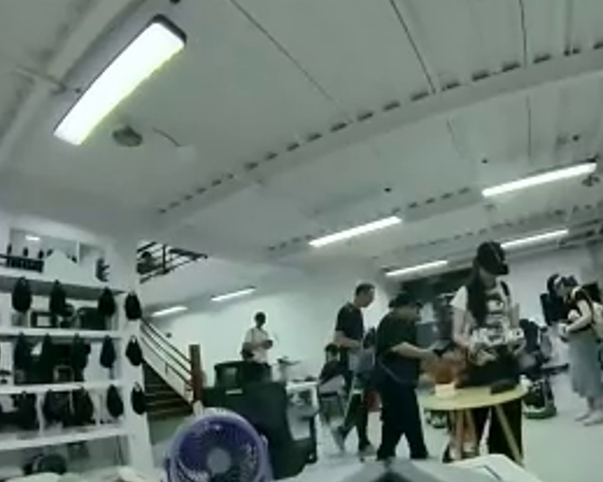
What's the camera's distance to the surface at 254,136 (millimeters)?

around 2994 mm

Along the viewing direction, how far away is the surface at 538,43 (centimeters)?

around 194.9 cm

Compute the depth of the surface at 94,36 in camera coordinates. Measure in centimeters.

around 167.5 cm

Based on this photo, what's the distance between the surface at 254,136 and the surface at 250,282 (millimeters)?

around 2456 mm

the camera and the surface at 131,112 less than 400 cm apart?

yes

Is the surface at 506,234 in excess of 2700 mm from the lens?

yes

